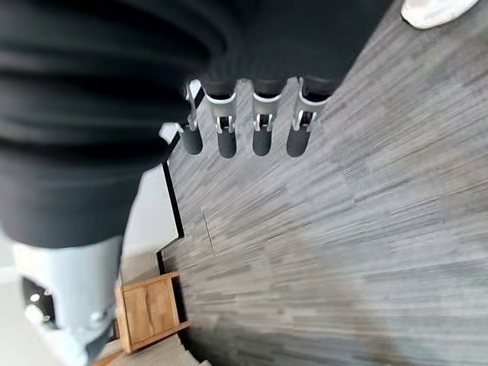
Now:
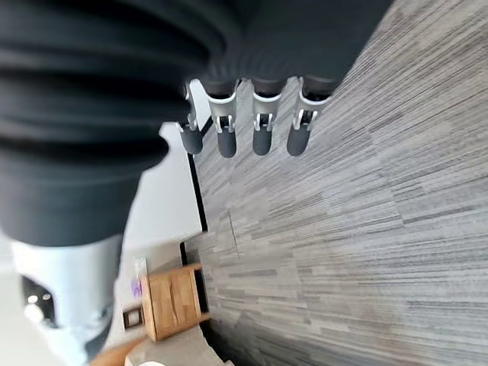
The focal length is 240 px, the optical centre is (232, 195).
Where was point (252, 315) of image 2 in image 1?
[230, 315]
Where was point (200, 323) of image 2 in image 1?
[178, 332]
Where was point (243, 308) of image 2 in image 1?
[221, 309]
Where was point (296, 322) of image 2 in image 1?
[271, 314]
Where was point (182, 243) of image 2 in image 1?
[159, 252]
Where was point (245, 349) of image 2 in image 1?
[224, 353]
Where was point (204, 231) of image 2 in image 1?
[181, 237]
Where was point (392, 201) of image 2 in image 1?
[344, 184]
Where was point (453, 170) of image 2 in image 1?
[390, 149]
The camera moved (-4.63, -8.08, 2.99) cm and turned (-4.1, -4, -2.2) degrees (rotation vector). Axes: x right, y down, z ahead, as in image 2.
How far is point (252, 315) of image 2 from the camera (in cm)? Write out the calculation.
Match in image 1: (230, 315)
Lens distortion: small
With the camera's turn undone = (230, 315) rotated by (4.1, 4, 2.2) degrees = (242, 295)
Parallax in y = 295 - 315 = -20 px
Pixels from centre = 295 - 195 = 100 px
Depth = (focal length × move down - pixels from centre × move ahead) / parallax = (240 × (-8.08) - 100 × 2.99) / (-20) = (-1939.2 - 299) / (-20) = -2238.2 / (-20) = 111.9 cm
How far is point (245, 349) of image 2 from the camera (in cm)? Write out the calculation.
Match in image 1: (224, 353)
Lens distortion: small
With the camera's turn undone = (224, 353) rotated by (4.1, 4, 2.2) degrees = (235, 329)
Parallax in y = 329 - 349 = -20 px
Pixels from centre = 329 - 195 = 134 px
Depth = (focal length × move down - pixels from centre × move ahead) / parallax = (240 × (-8.08) - 134 × 2.99) / (-20) = (-1939.2 - 400.66) / (-20) = -2339.86 / (-20) = 117.0 cm
